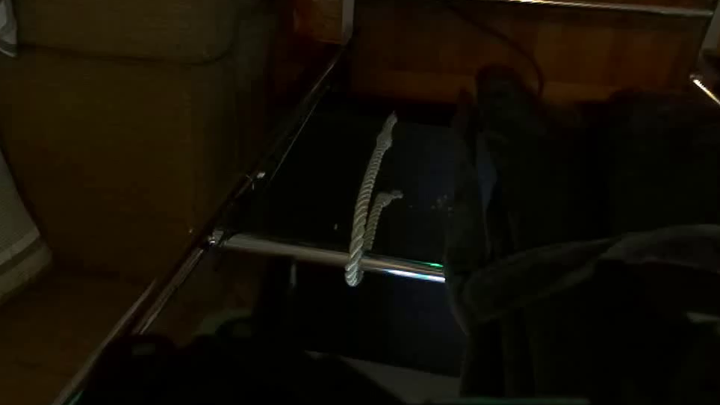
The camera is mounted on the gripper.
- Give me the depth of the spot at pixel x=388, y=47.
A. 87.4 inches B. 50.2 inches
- B. 50.2 inches
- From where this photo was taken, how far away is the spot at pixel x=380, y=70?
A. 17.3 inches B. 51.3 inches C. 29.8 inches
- B. 51.3 inches
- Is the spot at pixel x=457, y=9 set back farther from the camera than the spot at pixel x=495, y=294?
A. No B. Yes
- B. Yes
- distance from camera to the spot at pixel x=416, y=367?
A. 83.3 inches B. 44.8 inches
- B. 44.8 inches
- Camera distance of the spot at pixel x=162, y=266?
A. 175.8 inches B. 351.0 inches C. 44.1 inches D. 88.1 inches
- C. 44.1 inches
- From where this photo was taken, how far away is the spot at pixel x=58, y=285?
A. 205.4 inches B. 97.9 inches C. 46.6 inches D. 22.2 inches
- C. 46.6 inches
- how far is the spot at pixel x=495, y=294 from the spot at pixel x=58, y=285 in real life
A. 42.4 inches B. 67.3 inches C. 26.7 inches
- A. 42.4 inches
